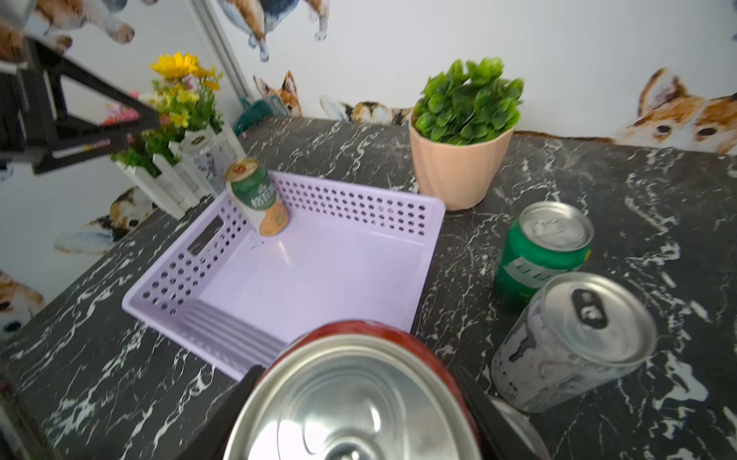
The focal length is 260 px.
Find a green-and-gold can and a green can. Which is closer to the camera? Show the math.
Green-and-gold can: at (249, 184), depth ~ 38.0 cm
Green can: at (551, 232), depth ~ 22.6 cm
Depths: 22.6 < 38.0
Closer to the camera: green can
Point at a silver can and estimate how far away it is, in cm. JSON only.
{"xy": [582, 337], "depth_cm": 14.9}
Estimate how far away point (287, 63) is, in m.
0.672
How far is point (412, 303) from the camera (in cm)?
24.9
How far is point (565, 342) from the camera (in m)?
0.149
